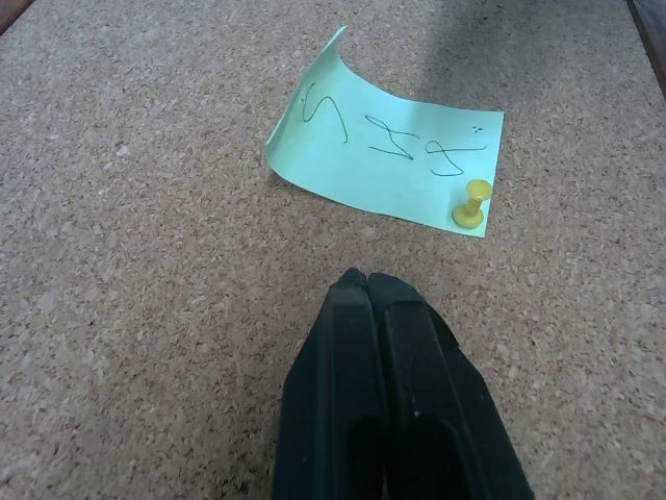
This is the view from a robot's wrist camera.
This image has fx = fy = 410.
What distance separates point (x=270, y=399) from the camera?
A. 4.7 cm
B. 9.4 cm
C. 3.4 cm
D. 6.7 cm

B

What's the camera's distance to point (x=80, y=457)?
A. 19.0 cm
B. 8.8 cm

B

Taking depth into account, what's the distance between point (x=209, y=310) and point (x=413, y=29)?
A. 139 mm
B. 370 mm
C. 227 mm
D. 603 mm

A

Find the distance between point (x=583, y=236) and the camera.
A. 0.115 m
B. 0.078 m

A

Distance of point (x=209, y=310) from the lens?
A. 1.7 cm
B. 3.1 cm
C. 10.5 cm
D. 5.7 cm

C

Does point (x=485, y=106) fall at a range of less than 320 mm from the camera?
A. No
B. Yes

B

